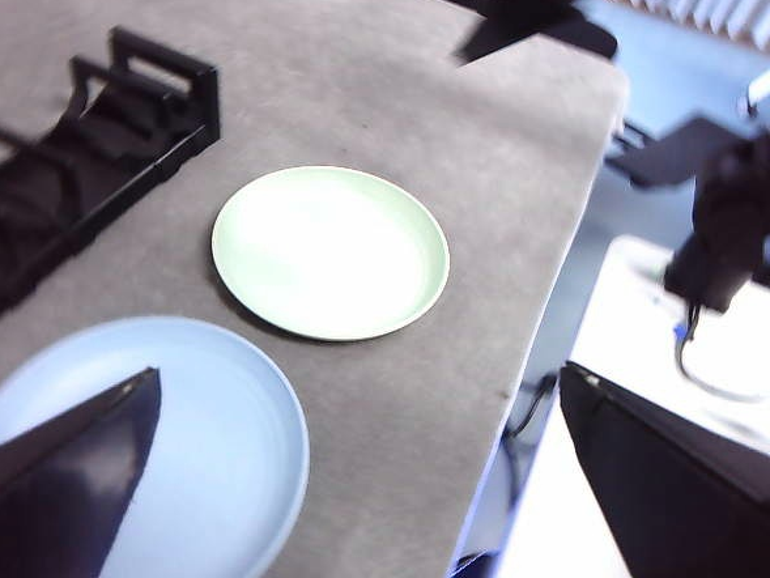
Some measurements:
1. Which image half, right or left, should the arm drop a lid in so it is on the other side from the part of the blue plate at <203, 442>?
right
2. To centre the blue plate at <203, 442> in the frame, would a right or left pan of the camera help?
left
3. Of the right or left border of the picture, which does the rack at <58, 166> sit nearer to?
left
